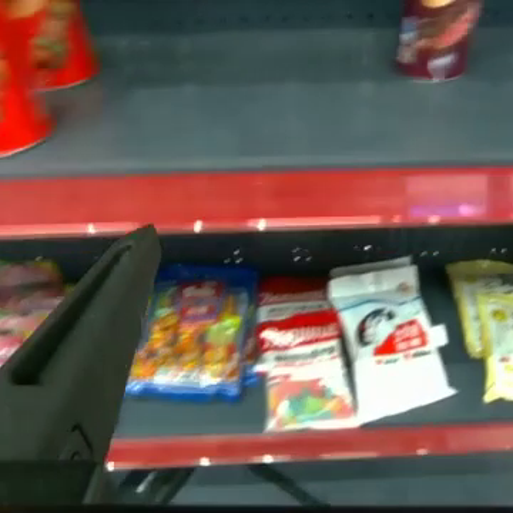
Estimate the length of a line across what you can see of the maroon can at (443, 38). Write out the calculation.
Real size ≈ 5.9 cm
Endpoints: (401, 33), (467, 42)
Size in pixels = √((467 - 401)² + (42 - 33)²) = 67 px
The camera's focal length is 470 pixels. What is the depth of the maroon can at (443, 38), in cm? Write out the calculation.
Distance = focal length × real size / size in pixels = 470 × 5.9 / 67 = 41.4 cm
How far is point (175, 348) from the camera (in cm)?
67.4
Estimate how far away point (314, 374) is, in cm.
65.4
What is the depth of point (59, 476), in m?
0.062
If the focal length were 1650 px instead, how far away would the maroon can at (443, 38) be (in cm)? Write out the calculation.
Distance = focal length × real size / size in pixels = 1650 × 5.9 / 67 = 145.3 cm
